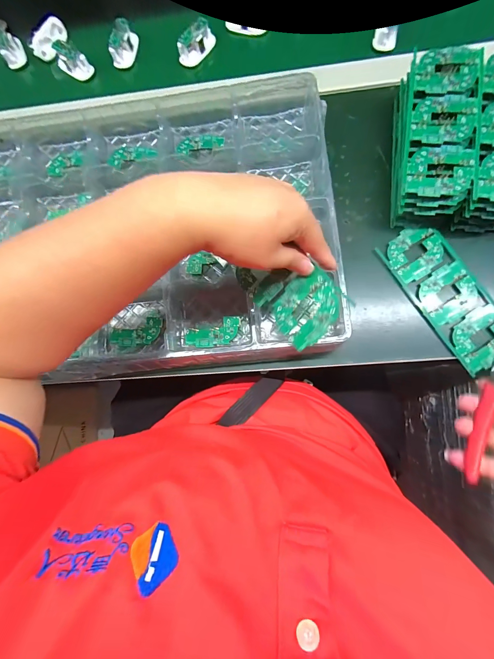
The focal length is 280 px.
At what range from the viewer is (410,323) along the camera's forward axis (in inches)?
12.38

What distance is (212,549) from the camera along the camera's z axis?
161 mm

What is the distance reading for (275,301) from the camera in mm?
272

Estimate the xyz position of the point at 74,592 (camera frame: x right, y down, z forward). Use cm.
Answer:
(-7.9, 12.0, 12.9)

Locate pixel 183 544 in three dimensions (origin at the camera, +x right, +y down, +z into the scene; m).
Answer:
(-0.036, 0.121, 0.159)

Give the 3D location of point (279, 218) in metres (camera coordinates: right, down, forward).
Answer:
(0.023, -0.076, 0.195)

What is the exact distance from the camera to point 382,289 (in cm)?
32.4

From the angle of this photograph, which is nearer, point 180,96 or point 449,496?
point 180,96

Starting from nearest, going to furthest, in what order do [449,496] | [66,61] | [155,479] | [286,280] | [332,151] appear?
[155,479] < [286,280] < [332,151] < [66,61] < [449,496]

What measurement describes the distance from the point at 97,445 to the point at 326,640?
19.9 cm

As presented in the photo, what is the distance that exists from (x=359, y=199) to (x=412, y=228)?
0.230 ft

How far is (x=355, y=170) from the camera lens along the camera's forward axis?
1.138 ft

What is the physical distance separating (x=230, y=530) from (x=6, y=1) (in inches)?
38.83

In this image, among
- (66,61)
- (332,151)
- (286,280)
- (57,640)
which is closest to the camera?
(57,640)

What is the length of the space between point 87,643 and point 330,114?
1.640 ft

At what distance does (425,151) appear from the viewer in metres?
0.285

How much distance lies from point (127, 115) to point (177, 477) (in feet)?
1.332

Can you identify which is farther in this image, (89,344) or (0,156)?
(0,156)

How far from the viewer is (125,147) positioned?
36.2cm

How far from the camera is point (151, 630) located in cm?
13.0

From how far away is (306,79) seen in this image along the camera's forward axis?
321mm

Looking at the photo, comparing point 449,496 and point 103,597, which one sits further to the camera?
point 449,496

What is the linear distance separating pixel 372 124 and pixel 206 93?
20.8 centimetres
